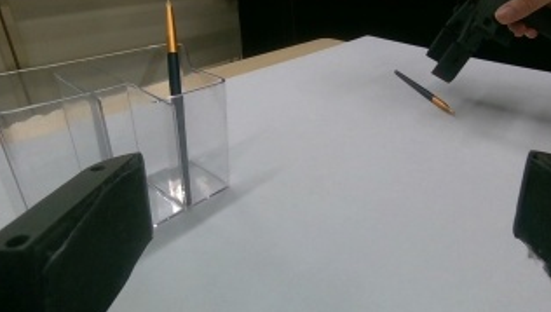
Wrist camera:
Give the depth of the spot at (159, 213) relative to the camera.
0.255 meters.
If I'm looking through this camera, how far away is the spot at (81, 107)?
0.193 meters.
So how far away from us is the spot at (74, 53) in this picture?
1.442 meters.
